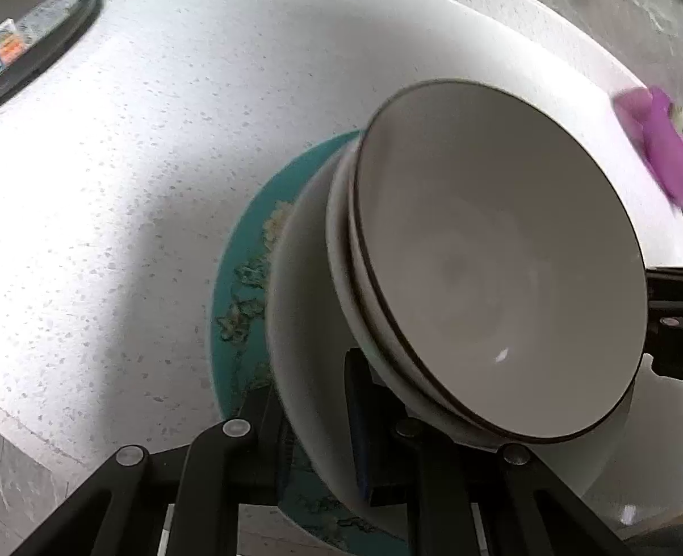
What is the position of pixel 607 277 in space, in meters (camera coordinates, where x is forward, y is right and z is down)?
(0.109, 0.107, 0.000)

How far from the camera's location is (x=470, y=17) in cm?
37.2

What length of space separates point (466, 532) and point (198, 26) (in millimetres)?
401

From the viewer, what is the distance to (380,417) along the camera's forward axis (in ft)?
0.262

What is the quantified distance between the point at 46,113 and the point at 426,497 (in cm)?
36.5

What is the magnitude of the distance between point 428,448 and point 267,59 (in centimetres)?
30.2

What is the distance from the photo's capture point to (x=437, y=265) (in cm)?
13.2

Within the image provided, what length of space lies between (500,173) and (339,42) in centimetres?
25.2

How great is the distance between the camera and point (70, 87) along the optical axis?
0.699 feet

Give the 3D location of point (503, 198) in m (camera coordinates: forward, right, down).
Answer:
(0.128, 0.066, -0.032)

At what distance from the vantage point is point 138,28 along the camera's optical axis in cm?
25.3

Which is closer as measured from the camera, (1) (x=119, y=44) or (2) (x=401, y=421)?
(2) (x=401, y=421)

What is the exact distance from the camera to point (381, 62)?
0.917ft

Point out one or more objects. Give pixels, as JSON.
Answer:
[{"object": "teal floral plate", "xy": [240, 293]}, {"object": "white speckled counter", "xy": [105, 162]}, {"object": "white plate", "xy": [297, 339]}]

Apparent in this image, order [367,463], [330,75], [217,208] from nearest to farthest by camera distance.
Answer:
[367,463] → [217,208] → [330,75]

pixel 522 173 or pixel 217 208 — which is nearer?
pixel 522 173

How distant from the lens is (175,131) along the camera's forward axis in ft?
0.694

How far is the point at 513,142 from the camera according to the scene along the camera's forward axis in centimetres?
11.4
